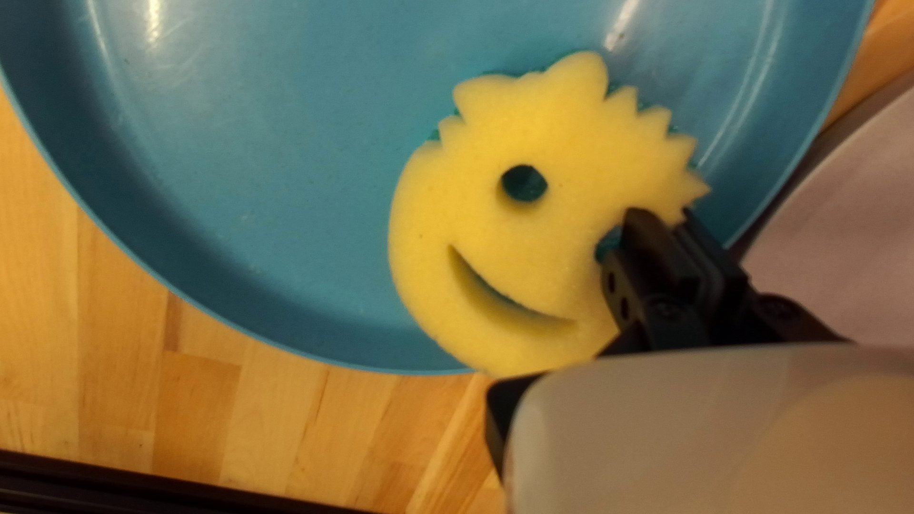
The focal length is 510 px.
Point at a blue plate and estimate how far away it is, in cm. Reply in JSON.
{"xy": [230, 116], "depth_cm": 17.4}
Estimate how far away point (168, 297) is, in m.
0.215
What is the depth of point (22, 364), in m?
0.230
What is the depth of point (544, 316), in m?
0.172
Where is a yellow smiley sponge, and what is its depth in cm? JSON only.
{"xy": [550, 156], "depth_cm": 14.7}
